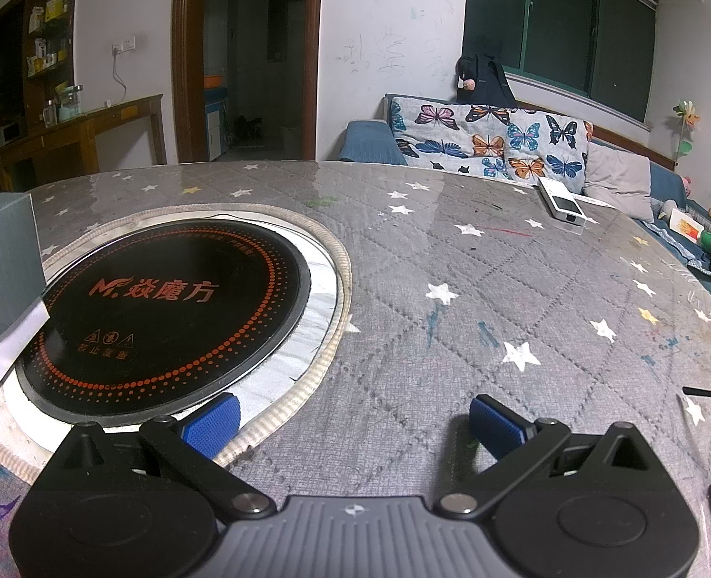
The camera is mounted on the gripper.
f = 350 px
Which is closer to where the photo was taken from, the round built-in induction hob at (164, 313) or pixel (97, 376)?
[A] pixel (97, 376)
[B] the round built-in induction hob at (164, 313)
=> A
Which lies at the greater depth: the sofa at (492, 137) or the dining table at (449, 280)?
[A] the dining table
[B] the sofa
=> B
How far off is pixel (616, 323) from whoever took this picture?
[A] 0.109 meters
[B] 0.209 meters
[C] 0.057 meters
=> B
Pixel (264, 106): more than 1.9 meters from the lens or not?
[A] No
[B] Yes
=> B
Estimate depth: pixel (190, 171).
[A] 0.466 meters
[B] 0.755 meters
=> A
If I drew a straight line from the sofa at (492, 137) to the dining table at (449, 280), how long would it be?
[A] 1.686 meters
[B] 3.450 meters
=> A
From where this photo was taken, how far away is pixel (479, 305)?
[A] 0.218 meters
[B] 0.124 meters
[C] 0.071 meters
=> A
